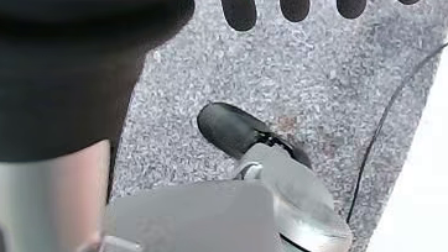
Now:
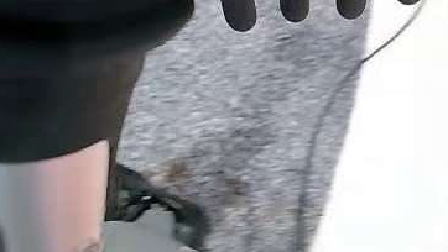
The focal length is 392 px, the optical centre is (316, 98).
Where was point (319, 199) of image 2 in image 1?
[398, 158]
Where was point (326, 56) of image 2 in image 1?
[410, 40]
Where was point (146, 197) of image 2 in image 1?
[270, 137]
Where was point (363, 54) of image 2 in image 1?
[444, 40]
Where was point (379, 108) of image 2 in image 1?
out of view
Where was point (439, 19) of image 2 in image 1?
out of view
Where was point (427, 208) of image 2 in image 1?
out of view
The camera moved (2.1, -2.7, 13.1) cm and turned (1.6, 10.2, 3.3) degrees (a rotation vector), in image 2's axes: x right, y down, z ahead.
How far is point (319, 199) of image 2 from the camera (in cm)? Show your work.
Same point in image 1: (398, 158)
Lens distortion: small
Corrected for the turn = (398, 158) rotated by (-1.6, -10.2, -3.3) degrees = (331, 165)
Parallax in y = 165 - 199 = -34 px
Pixels from centre = 165 - 98 = 67 px
Depth = (focal length × move down - pixels from centre × move ahead) / parallax = (392 × (-2.7) - 67 × 13.1) / (-34) = (-1058.4 - 877.7) / (-34) = -1936.1 / (-34) = 56.9 cm
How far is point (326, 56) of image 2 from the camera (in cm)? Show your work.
Same point in image 1: (410, 40)
Lens distortion: small
Corrected for the turn = (410, 40) rotated by (-1.6, -10.2, -3.3) degrees = (335, 49)
Parallax in x = 335 - 326 = 9 px, too small to triangulate
Depth ≈ 61.0 cm
